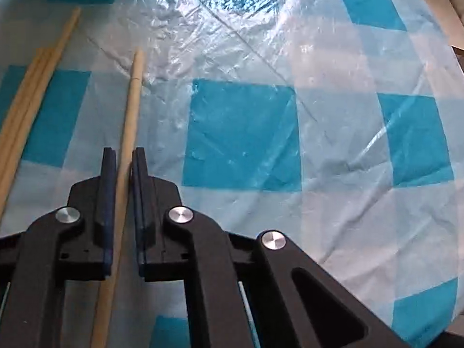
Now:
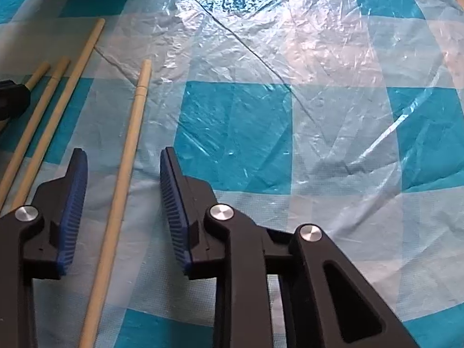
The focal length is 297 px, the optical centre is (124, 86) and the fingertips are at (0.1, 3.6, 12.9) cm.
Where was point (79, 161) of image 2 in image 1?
[112, 160]
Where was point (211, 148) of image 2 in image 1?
[225, 147]
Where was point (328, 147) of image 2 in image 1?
[331, 146]
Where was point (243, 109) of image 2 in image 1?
[252, 110]
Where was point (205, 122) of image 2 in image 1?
[216, 122]
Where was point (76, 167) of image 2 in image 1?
[109, 166]
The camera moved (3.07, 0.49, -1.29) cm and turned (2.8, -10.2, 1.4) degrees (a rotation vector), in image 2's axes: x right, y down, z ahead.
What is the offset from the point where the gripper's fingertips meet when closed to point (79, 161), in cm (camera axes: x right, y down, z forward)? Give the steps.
Same point in image 1: (112, 160)
Lens distortion: small
With the camera's turn undone = (112, 160) rotated by (-2.8, 10.2, -1.4) degrees = (167, 176)
Parallax in x = 167 − 79 = 88 px
Pixels from centre = 167 − 124 = 43 px
Depth = (focal length × move right − pixels from centre × move ahead) ÷ parallax = (297 × 3.07 − 43 × (-1.29)) ÷ 88 = (911.79 − (-55.47)) ÷ 88 = 967.26 ÷ 88 = 11.0 cm
Right of the camera = (x − centre x) × depth ÷ focal length = (79 − 124) × 11.0 ÷ 297 = -1.7 cm
Down from the camera = (y − centre y) × depth ÷ focal length = (161 − 86) × 11.0 ÷ 297 = 2.8 cm
From the fingertips = (right, down, depth) − fingertips = (-1.7, 2.8, 11.0) − (0.1, 3.6, 12.9) = (-1.8, -0.8, -1.9) cm
Between the fingers? maybe
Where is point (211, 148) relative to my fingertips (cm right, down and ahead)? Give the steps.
Same point in image 1: (225, 147)
Lens distortion: small
With the camera's turn undone = (225, 147) rotated by (-2.8, 10.2, -1.4) degrees = (292, 165)
Parallax in x = 292 − 211 = 81 px
Pixels from centre = 292 − 124 = 168 px
Depth = (focal length × move right − pixels from centre × move ahead) ÷ parallax = (297 × 3.07 − 168 × (-1.29)) ÷ 81 = (911.79 − (-216.72)) ÷ 81 = 1128.51 ÷ 81 = 13.9 cm
Right of the camera ≈ 4.3 cm
Down from the camera ≈ 3.0 cm
From the fingertips = (right, down, depth) − fingertips = (4.3, 3.0, 13.9) − (0.1, 3.6, 12.9) = (4.2, -0.6, 1.0) cm
Between the fingers? maybe
